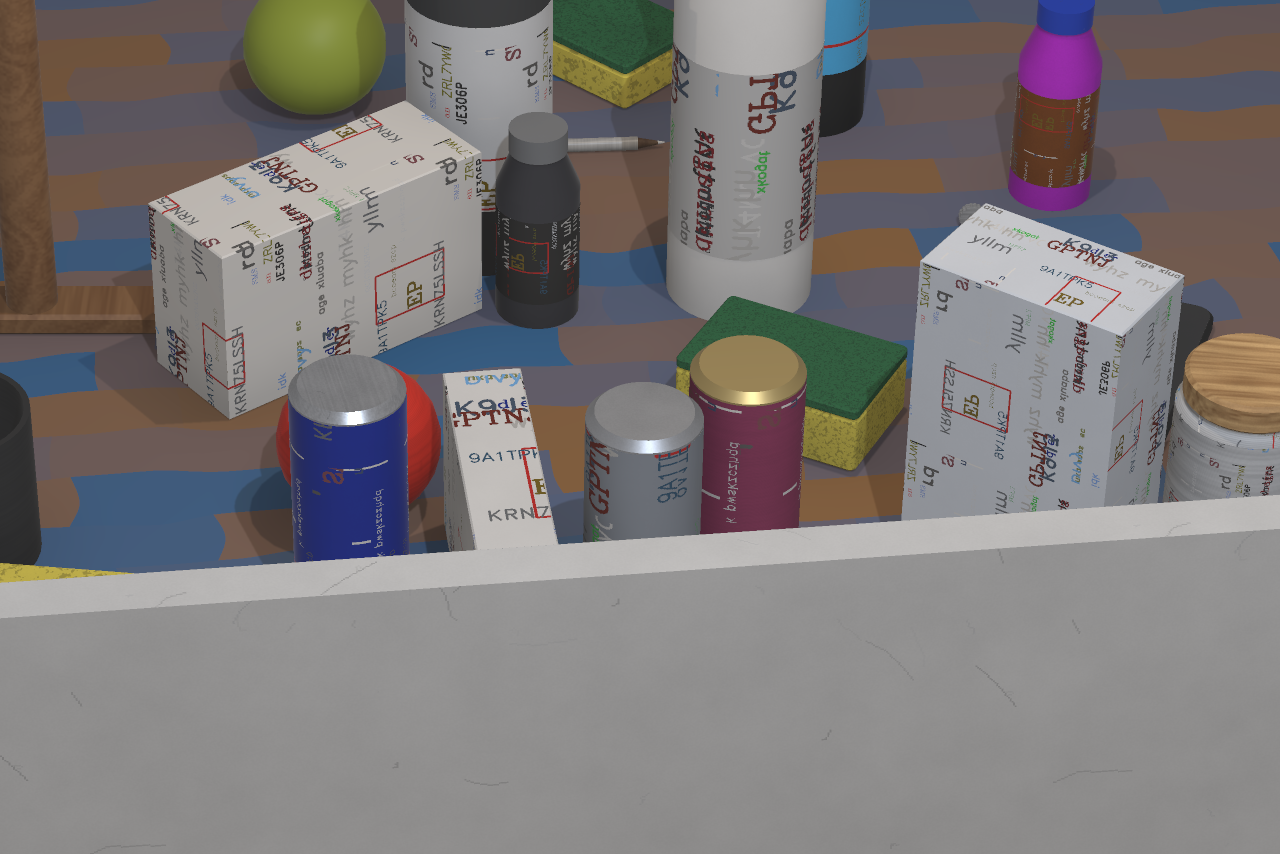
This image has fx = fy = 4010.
How much does the bottle at <537, 225> measure along its longest side in feet? Reply in plain English.
I'd guess 0.4 ft.

narrower than 0.09 ft, the bottle at <537, 225>? Answer yes or no.
no

What depth would a depth sensor at the camera report for the box at <1037, 372> in feet? Reply in plain English.
Estimated at 5.9 ft.

